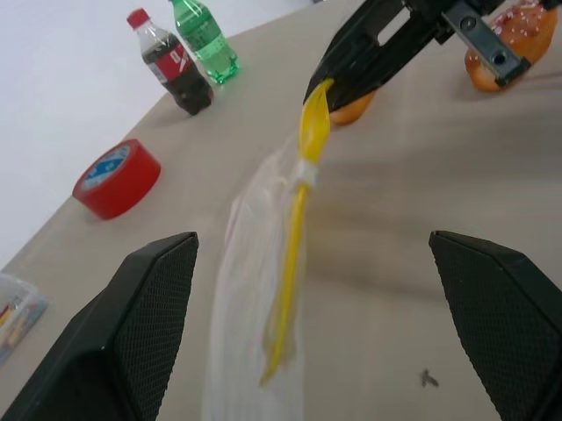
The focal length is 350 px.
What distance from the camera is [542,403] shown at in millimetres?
61

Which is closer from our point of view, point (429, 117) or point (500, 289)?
point (500, 289)

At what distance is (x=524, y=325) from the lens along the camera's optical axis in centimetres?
6.5

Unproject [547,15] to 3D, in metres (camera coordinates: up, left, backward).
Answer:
(0.135, -0.181, -0.232)

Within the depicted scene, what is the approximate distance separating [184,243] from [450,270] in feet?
0.237

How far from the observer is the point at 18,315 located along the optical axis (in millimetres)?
347

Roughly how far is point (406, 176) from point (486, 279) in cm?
17.3

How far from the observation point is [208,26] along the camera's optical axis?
1.658 ft

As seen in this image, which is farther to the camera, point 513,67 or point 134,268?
point 513,67

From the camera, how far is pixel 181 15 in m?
0.490

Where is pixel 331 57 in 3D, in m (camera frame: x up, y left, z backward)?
(0.081, -0.026, -0.178)

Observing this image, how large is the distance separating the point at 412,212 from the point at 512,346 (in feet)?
0.509

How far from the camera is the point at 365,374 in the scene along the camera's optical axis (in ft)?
0.545

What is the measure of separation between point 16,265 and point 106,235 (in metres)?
0.197

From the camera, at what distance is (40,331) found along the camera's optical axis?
341 mm

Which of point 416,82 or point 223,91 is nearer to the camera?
point 416,82

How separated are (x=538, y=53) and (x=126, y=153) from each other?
1.416 ft

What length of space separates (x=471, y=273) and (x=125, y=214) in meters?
0.423

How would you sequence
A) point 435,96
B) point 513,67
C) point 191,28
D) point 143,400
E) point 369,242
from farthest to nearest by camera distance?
1. point 191,28
2. point 435,96
3. point 369,242
4. point 513,67
5. point 143,400

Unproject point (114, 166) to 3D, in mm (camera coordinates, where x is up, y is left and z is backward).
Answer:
(60, 212, -437)

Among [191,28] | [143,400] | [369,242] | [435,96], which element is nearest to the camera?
[143,400]

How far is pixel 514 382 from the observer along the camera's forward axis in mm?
68

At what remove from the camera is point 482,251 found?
0.080m
